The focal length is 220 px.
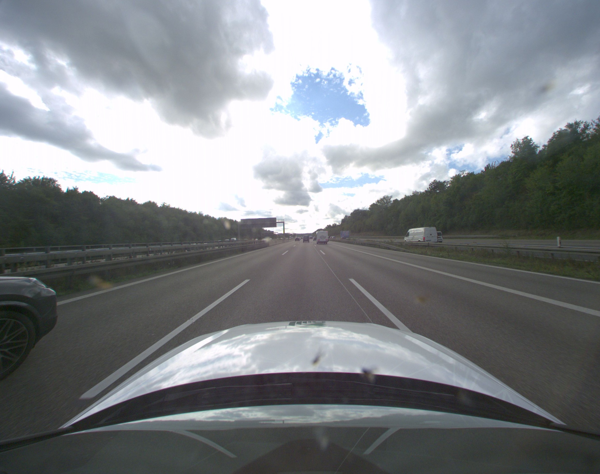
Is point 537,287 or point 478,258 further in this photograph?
point 478,258

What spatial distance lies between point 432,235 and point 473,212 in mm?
23603

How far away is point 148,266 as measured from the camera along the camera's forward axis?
10.6m

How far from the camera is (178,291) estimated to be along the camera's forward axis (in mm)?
6637

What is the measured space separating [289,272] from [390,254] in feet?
38.2

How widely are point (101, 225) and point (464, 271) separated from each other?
74907mm

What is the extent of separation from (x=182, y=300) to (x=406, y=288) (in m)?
6.03

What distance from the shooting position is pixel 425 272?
30.8 ft

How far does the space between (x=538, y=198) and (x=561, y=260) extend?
32146 millimetres

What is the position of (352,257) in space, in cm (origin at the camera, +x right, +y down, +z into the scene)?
(348, 157, 1603)

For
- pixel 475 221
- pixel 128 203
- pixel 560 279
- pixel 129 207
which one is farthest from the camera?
pixel 128 203

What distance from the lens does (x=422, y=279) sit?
25.5 feet

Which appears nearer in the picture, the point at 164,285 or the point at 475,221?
the point at 164,285

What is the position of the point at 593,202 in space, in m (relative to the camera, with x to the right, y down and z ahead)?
(35.36, -4.05, 27.48)

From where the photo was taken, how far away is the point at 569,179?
1211 inches

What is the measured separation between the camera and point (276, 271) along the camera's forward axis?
33.3ft

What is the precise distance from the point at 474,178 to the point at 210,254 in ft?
213

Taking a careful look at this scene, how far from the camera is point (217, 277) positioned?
8.87 metres

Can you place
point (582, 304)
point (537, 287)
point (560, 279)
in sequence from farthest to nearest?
point (560, 279) → point (537, 287) → point (582, 304)

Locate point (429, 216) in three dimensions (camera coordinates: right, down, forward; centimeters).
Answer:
(3403, -527, 6108)

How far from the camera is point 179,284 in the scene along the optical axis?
7591mm

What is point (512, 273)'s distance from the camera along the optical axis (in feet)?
28.6
